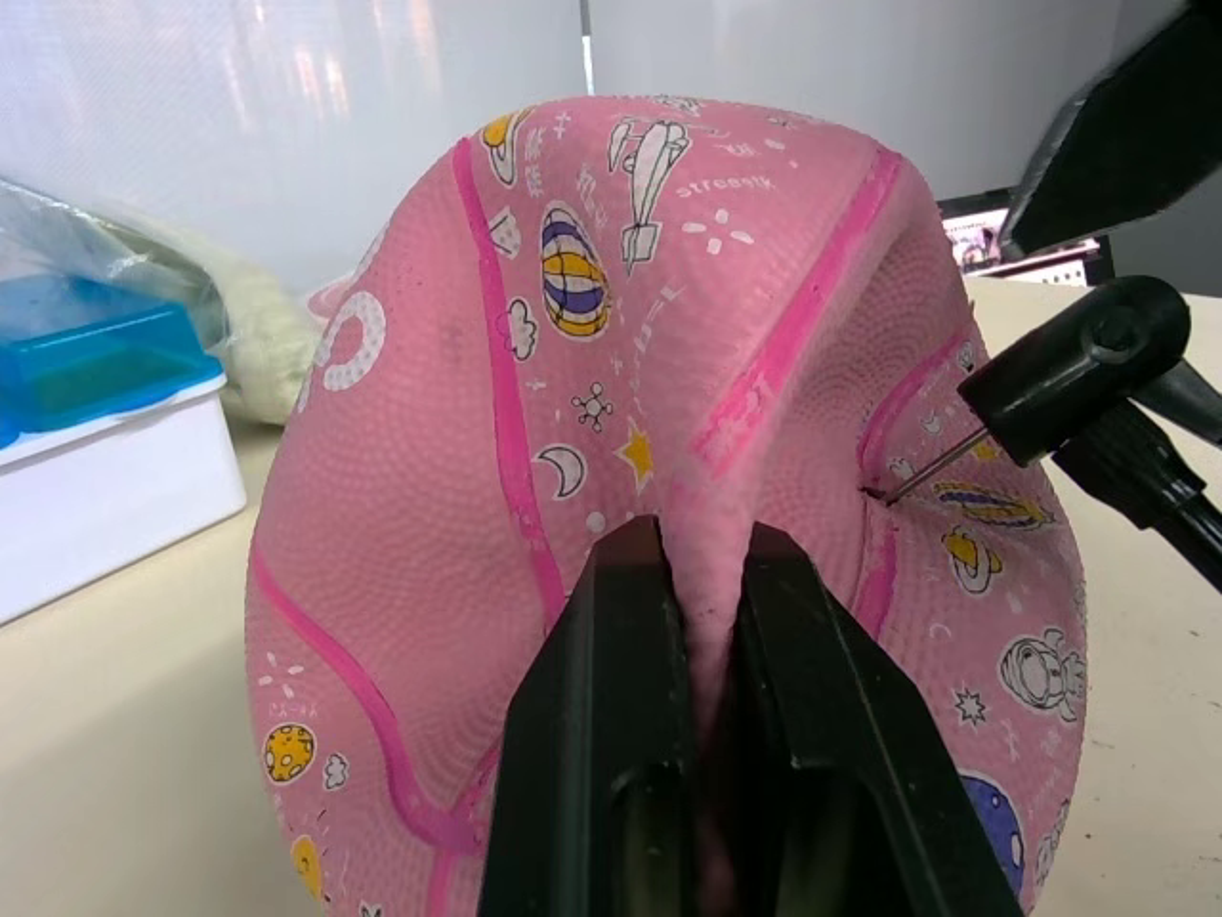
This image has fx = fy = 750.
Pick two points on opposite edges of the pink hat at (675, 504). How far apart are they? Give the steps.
True span ≈ 14.1 cm
Opposite edges: (263, 511), (1054, 498)
Span in the image = √((1054 − 263)² + (511 − 498)²) = 791 px
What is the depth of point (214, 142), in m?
0.58
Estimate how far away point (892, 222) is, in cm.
10.0
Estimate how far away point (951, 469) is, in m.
0.13
